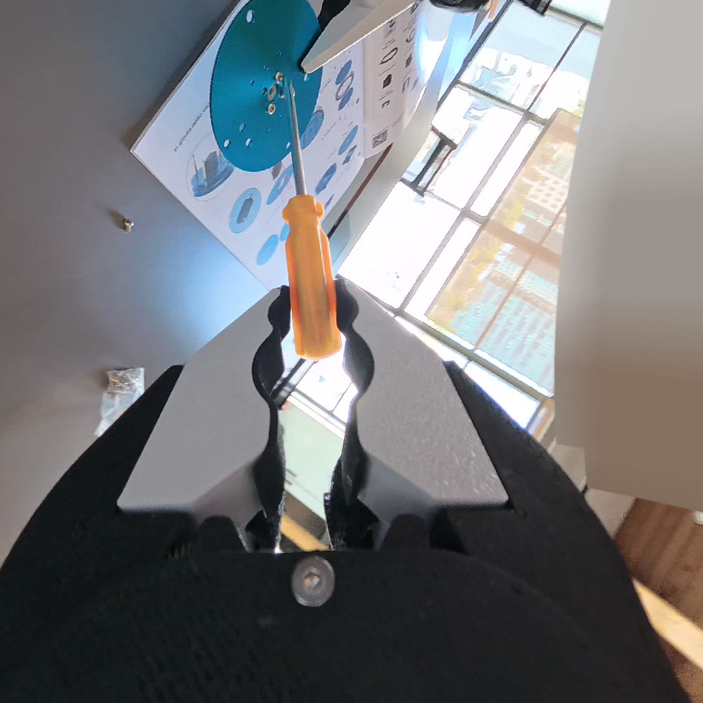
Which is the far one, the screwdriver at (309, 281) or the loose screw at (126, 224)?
The loose screw, by depth.

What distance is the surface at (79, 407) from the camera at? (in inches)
10 inches from the camera.

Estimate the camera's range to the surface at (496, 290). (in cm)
Depth: 368 centimeters.

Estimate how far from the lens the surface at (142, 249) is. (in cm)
Estimated at 22 centimeters.

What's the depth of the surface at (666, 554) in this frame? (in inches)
Roughly 107 inches.

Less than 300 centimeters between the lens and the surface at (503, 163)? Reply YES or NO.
NO

